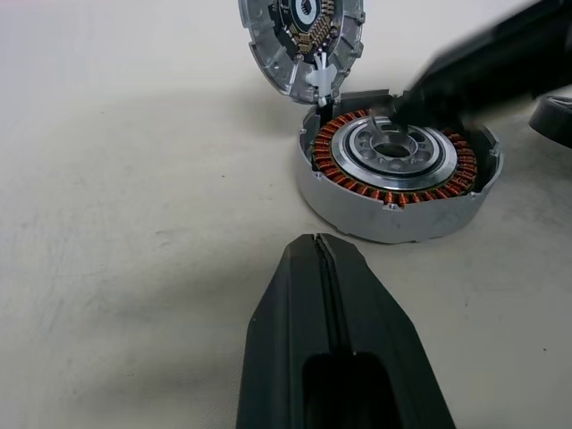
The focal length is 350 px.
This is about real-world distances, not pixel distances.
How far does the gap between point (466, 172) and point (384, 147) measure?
0.039 metres

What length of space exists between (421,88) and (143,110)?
182 millimetres

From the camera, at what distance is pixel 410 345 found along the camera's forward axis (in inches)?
2.51

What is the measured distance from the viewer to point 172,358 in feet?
0.403

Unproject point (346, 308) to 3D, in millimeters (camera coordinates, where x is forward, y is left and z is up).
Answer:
(66, -11, -18)

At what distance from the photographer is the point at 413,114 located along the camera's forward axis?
6.18 inches

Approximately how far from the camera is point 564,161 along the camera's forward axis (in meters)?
0.193

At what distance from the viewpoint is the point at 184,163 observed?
199mm

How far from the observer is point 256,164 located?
0.648 feet

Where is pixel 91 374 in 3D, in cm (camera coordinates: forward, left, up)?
(12.0, 6.7, -5.6)

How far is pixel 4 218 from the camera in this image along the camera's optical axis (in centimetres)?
17.2

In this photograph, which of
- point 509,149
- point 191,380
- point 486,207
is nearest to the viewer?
point 191,380

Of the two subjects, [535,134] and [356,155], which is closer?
[356,155]

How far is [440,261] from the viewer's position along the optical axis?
5.89 inches

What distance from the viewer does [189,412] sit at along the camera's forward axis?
0.365ft

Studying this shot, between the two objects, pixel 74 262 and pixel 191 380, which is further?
pixel 74 262

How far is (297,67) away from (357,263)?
123mm

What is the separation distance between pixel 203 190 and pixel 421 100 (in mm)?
112

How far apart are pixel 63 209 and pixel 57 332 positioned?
2.77 inches

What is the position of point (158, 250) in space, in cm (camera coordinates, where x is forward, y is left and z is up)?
(15.7, 5.7, -1.6)

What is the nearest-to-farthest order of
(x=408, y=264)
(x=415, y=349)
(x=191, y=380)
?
(x=415, y=349) → (x=191, y=380) → (x=408, y=264)

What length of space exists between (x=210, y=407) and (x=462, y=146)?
0.157 metres

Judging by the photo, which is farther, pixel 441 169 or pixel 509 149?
pixel 509 149
